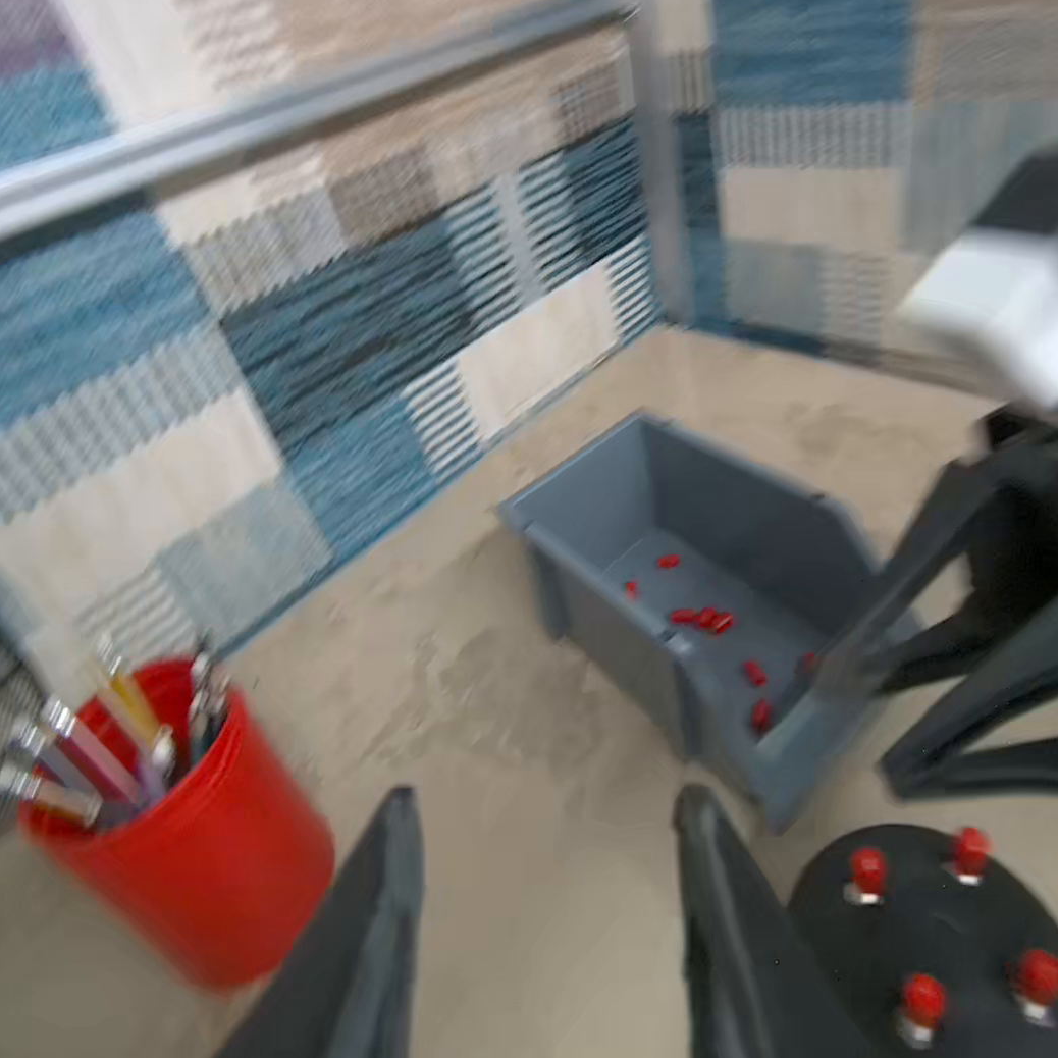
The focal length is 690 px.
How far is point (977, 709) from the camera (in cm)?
16.6
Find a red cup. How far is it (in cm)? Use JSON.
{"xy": [215, 870], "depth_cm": 35.3}
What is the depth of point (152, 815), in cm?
32.0
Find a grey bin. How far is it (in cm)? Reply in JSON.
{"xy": [650, 492], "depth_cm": 62.0}
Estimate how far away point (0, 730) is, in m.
0.518
